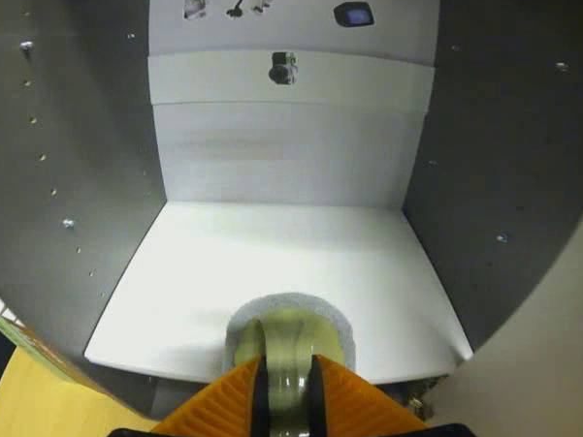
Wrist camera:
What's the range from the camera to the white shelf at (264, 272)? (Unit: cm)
about 31.6 cm
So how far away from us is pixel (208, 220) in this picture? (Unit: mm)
about 397 mm
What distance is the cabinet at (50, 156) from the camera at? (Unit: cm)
about 18.9 cm
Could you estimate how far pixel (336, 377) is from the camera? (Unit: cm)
about 11.8 cm
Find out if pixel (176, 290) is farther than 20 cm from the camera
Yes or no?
yes
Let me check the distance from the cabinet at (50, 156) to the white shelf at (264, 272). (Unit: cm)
about 23.5 cm
